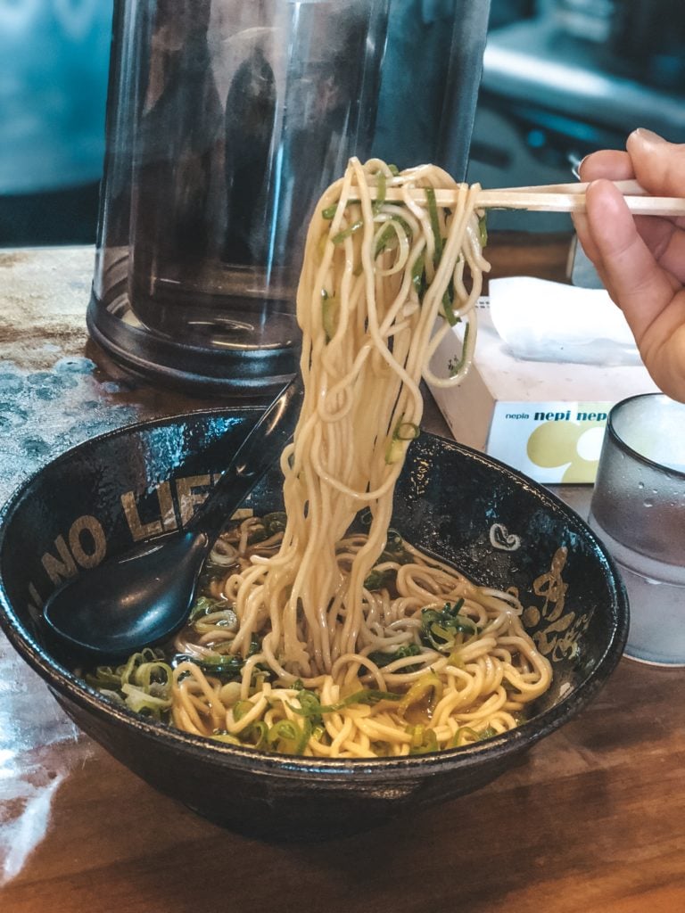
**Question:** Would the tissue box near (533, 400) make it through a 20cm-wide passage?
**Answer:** yep

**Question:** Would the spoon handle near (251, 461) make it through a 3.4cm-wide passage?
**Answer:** yep

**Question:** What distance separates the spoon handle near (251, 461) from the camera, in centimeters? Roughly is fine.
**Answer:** ~56cm

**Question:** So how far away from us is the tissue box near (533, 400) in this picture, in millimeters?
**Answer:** ~659mm

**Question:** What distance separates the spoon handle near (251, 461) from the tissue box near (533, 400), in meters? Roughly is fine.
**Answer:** ~0.16m

